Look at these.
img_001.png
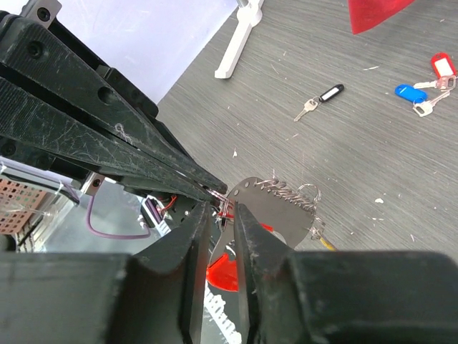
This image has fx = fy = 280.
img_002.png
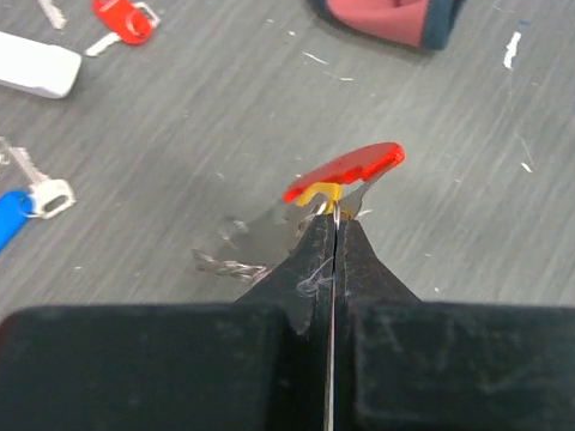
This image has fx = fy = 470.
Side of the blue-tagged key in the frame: left.
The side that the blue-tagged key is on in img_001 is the right.
